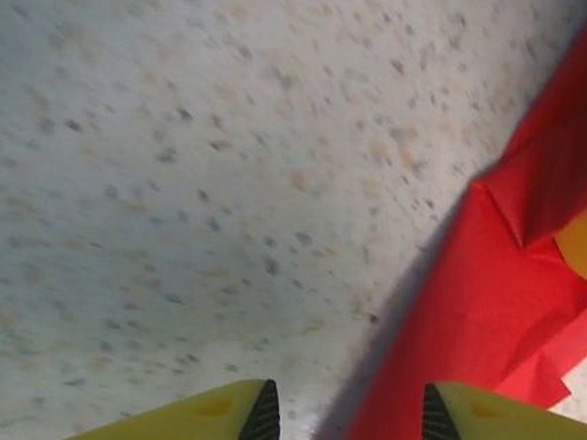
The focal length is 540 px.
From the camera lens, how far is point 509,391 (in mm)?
127

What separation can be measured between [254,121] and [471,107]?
0.052 meters

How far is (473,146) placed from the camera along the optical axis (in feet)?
0.420

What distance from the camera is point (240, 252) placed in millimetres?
128

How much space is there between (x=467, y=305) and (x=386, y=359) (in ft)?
0.077

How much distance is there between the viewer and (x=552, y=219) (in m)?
0.118

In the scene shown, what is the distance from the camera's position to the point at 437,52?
12.6 centimetres

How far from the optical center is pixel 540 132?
127 millimetres

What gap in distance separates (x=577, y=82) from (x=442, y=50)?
35mm

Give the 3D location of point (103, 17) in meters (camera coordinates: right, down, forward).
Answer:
(-0.042, -0.045, 0.123)

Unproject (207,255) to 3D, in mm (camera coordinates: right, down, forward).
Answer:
(-20, 8, 128)

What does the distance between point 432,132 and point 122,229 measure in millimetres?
75

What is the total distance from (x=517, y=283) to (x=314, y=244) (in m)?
0.050

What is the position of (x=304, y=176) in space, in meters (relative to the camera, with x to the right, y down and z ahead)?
(0.003, -0.010, 0.127)

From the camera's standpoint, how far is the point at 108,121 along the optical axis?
0.124 meters

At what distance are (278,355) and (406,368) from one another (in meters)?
0.031

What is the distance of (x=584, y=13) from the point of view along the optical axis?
0.126 m

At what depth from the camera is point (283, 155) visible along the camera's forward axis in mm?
126
